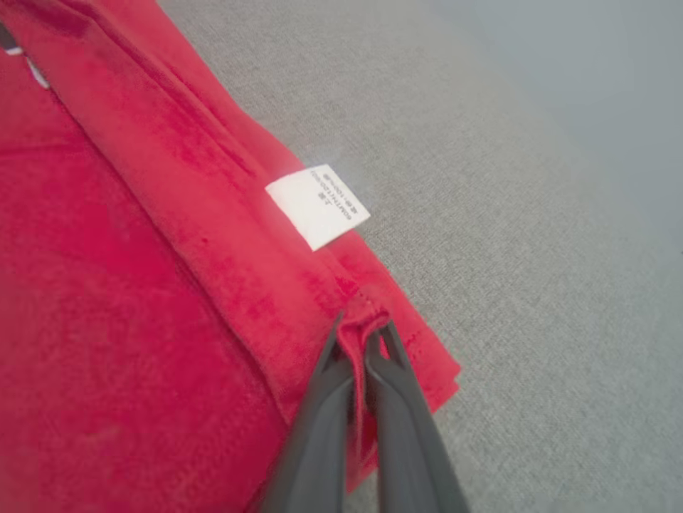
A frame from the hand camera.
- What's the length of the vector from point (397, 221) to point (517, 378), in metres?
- 0.080 metres
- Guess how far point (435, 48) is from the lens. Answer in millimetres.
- 270 millimetres
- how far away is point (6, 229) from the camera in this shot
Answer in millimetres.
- 100 millimetres
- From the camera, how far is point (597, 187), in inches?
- 9.7 inches
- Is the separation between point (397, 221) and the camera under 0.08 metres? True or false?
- false
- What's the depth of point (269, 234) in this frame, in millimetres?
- 118 millimetres
